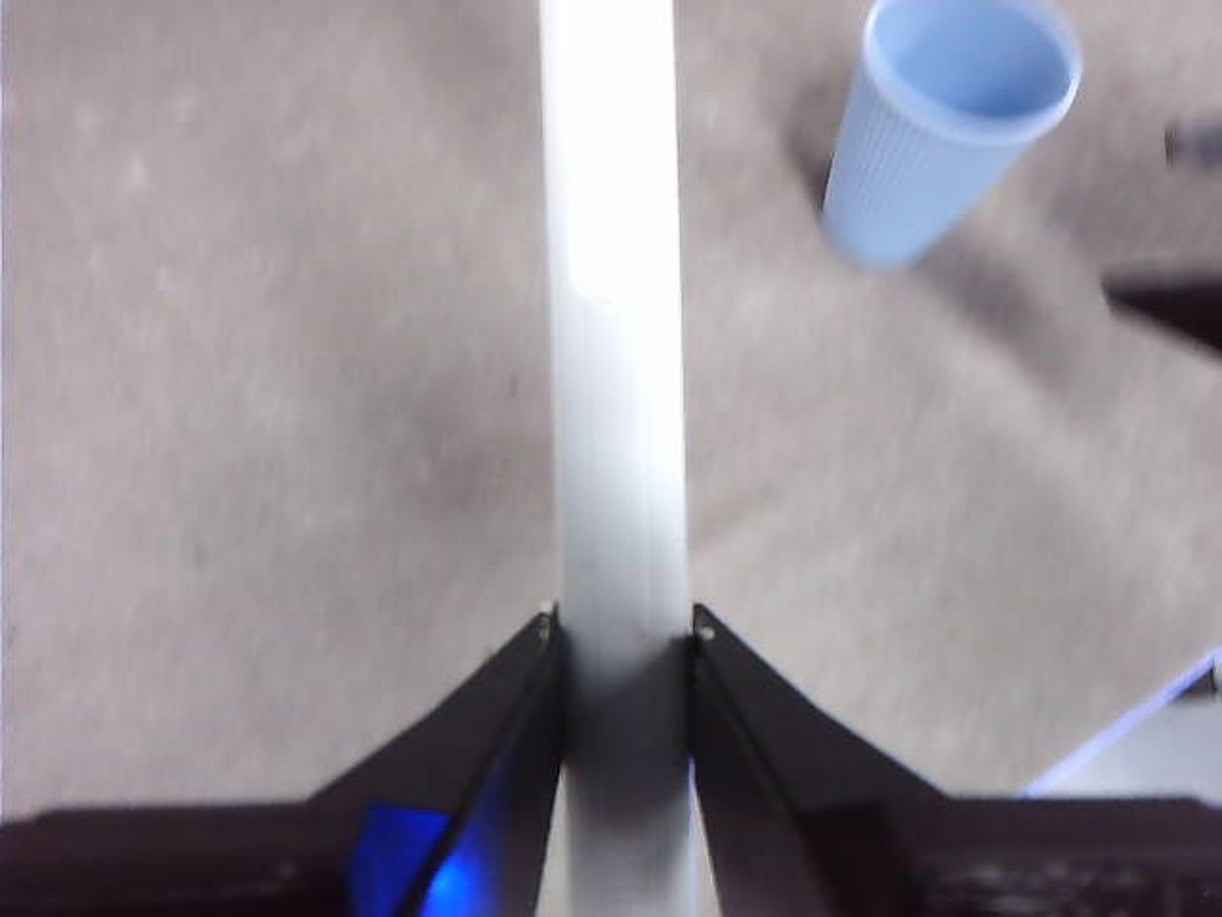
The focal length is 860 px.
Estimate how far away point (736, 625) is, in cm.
35.7
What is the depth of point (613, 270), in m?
0.115
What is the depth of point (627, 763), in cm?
11.5
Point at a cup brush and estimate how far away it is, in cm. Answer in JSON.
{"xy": [617, 383], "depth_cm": 11.5}
